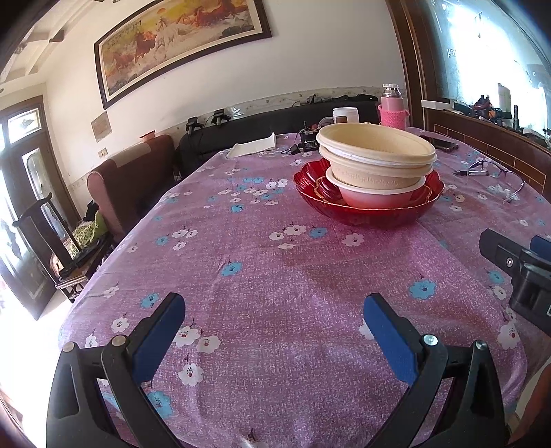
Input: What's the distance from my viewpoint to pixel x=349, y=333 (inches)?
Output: 5 inches.
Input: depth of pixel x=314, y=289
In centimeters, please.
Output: 17 centimeters.
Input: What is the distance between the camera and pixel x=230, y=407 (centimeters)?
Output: 10 centimeters.
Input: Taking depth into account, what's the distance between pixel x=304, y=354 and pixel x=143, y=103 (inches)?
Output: 95 inches.
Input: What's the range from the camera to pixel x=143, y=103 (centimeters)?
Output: 155 centimeters.
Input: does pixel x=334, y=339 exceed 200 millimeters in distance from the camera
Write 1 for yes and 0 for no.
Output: 0
